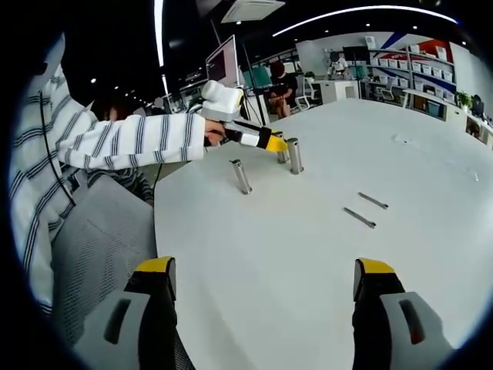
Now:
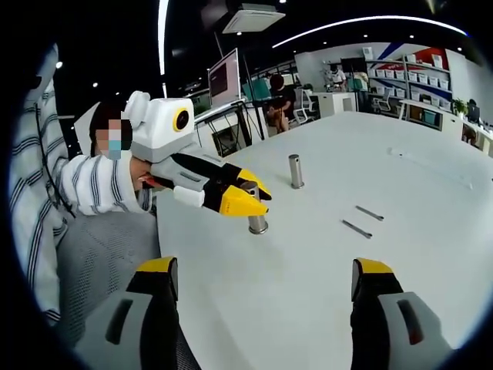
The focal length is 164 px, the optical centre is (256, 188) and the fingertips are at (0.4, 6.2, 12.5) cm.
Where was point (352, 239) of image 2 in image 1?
[354, 228]
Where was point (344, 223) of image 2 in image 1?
[346, 211]
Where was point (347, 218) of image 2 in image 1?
[349, 206]
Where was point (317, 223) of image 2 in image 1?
[318, 210]
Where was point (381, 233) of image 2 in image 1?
[385, 222]
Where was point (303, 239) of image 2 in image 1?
[302, 227]
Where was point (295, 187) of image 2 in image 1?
[294, 173]
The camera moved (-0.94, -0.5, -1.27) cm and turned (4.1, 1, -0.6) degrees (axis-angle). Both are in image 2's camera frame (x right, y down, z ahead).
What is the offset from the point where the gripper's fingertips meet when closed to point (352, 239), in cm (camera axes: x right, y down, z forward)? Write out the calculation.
In image 1: (354, 228)
Lens distortion: too large to triangulate
Depth by eye ≈ 18.4 cm
Right of the camera ≈ 12.7 cm
Down from the camera ≈ 6.8 cm
From the fingertips = (right, down, depth) - fingertips = (12.7, 6.8, 18.4) - (0.4, 6.2, 12.5) = (12.3, 0.6, 5.9) cm
Would closing now pinch that exact spot? no
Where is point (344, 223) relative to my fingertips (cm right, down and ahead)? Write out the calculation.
In image 1: (346, 211)
Lens distortion: too large to triangulate
Depth by eye ≈ 21.1 cm
Right of the camera ≈ 12.8 cm
Down from the camera ≈ 5.0 cm
From the fingertips = (right, down, depth) - fingertips = (12.8, 5.0, 21.1) - (0.4, 6.2, 12.5) = (12.4, -1.2, 8.6) cm
Would closing now pinch that exact spot? no
